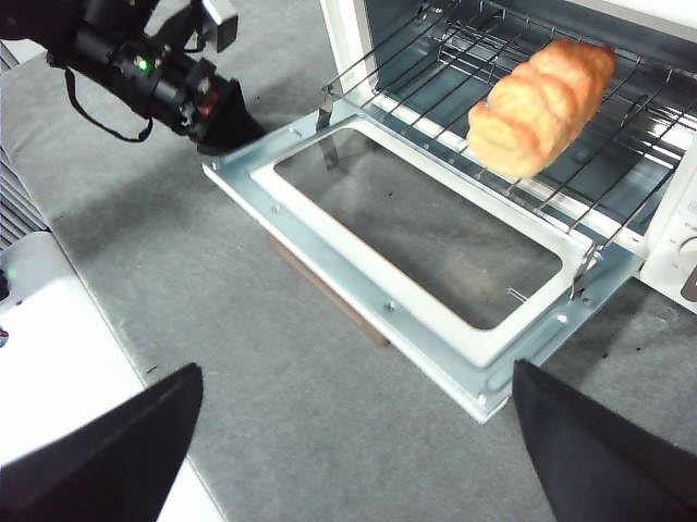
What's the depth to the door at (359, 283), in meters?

0.302 m

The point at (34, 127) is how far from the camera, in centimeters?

59.7 cm

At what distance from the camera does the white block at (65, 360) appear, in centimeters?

40.4 cm

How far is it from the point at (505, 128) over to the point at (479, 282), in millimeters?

127 mm

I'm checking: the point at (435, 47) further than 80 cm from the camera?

nope

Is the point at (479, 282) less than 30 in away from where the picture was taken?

yep

